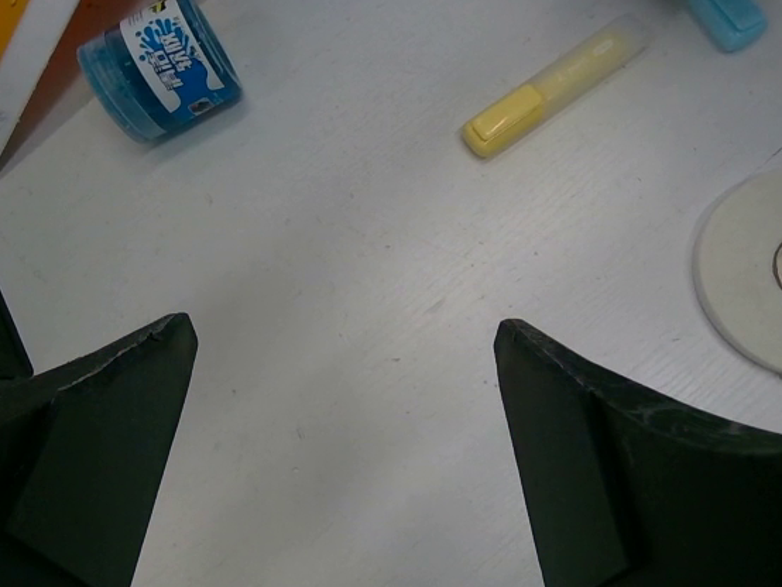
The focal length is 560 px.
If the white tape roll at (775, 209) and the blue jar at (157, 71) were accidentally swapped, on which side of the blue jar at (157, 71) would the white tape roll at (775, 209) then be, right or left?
left

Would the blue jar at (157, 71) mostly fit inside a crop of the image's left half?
yes

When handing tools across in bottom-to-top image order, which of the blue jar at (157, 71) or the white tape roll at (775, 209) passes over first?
the white tape roll

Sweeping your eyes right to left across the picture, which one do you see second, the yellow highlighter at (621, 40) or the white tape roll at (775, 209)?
the yellow highlighter

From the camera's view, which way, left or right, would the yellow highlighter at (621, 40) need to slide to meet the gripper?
left

